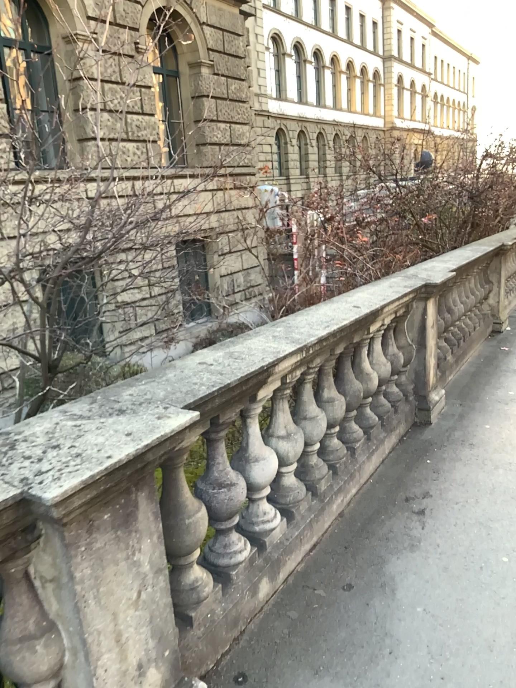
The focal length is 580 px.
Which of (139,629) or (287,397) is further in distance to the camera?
(287,397)

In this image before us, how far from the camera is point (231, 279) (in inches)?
124

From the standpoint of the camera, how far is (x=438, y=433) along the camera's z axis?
4.00m

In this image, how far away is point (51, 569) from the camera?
56.0 inches

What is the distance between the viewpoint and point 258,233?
11.1 ft

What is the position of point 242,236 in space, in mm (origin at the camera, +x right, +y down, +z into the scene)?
(-85, -571, 3287)

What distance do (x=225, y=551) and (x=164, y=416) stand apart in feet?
2.96

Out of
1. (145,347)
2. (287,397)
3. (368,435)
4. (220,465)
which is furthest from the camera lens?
(368,435)

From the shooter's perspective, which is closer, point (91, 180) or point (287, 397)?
point (91, 180)

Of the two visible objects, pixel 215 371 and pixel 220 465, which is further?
pixel 220 465

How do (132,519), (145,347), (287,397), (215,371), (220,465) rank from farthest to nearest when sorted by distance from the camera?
1. (287,397)
2. (145,347)
3. (220,465)
4. (215,371)
5. (132,519)

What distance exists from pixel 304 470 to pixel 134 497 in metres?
1.37

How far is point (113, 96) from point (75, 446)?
4.56 feet

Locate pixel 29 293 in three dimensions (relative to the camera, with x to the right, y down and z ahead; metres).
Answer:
(-0.81, -0.15, 2.04)

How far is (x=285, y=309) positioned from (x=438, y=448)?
1.41 meters

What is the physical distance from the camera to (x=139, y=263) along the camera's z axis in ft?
7.50

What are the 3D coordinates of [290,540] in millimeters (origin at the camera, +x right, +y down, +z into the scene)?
(149, 908, 2564)

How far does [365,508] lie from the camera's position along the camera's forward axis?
120 inches

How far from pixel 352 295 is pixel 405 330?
778 mm

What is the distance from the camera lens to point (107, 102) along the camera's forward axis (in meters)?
2.13

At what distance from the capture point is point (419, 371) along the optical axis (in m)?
4.20

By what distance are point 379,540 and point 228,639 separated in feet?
3.11

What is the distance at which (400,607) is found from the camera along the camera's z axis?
7.56ft
